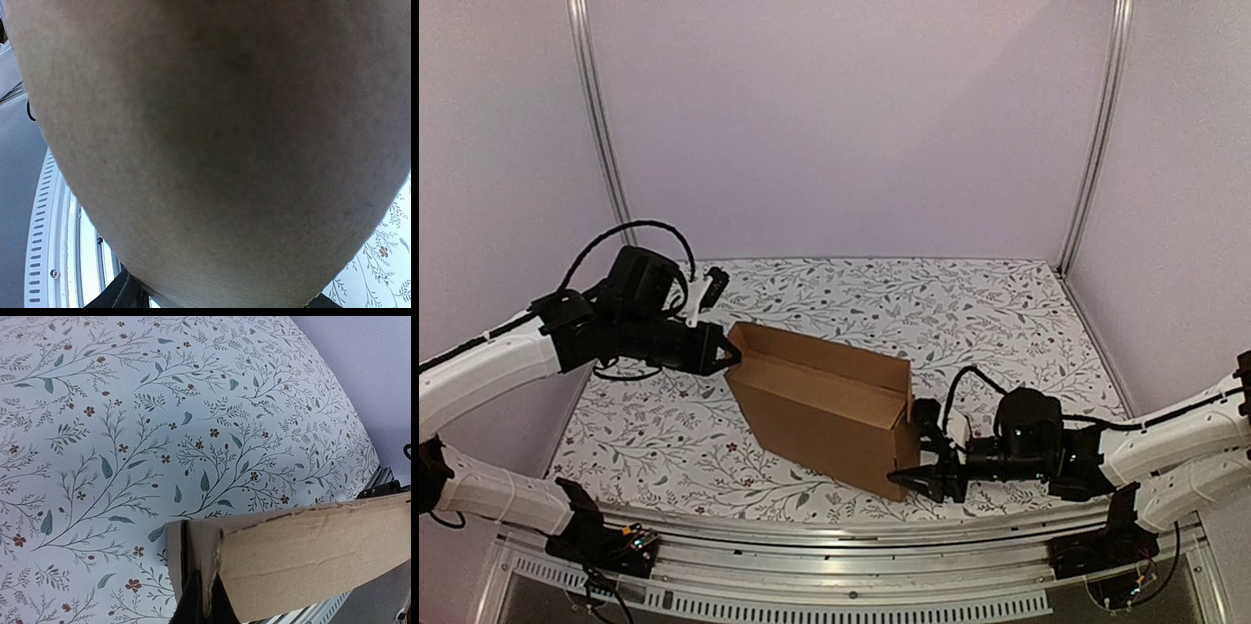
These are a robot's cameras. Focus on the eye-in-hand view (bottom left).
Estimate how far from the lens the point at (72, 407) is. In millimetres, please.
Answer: I'd say 279 millimetres.
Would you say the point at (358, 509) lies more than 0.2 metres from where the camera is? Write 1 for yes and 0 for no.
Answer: 0
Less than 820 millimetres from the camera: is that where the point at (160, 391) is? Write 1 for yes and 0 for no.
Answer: 1
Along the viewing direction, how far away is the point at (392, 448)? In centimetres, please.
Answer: 54.4 centimetres from the camera.
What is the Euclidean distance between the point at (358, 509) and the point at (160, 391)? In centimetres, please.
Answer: About 31.7 centimetres apart.
